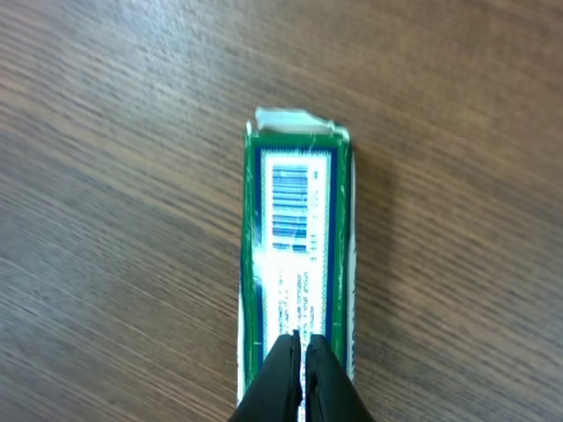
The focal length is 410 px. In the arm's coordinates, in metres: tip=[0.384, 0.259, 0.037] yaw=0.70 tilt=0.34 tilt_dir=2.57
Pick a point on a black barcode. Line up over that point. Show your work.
Black barcode: pixel (290, 204)
Where the gripper would land: (307, 327)
Gap right in the image: about -0.004 m
Gap up in the image: about 0.034 m
Image right, in the arm's axes = (cos(yaw), sin(yaw)) = (cos(0.70), sin(0.70)) = (0.765, 0.644)
Image up, in the arm's axes = (-sin(yaw), cos(yaw)) = (-0.644, 0.765)
Move = gap right * image right + gap up * image up = -0.004 * (0.765, 0.644) + 0.034 * (-0.644, 0.765) = (-0.025, 0.023) m
New position = tip + move = (0.384, 0.259) + (-0.025, 0.023) = (0.359, 0.282) m
Distance to move = sqrt((-0.025)^2 + 0.023^2) = 0.034 m
Lined up before moving (within 0.02 m)? 0.034 >= 0.02, so no
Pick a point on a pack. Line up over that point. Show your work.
Pack: pixel (295, 280)
Where the gripper would land: (307, 327)
Gap right in the image: about -0.003 m
Gap up in the image: about 0.013 m
Image right, in the arm's axes = (cos(yaw), sin(yaw)) = (cos(0.70), sin(0.70)) = (0.765, 0.644)
Image up, in the arm's axes = (-sin(yaw), cos(yaw)) = (-0.644, 0.765)
Move = gap right * image right + gap up * image up = -0.003 * (0.765, 0.644) + 0.013 * (-0.644, 0.765) = (-0.011, 0.008) m
New position = tip + move = (0.384, 0.259) + (-0.011, 0.008) = (0.373, 0.267) m
Distance to move = sqrt((-0.011)^2 + 0.008^2) = 0.014 m
Lined up before moving (within 0.02 m)? 0.014 < 0.02, so yes
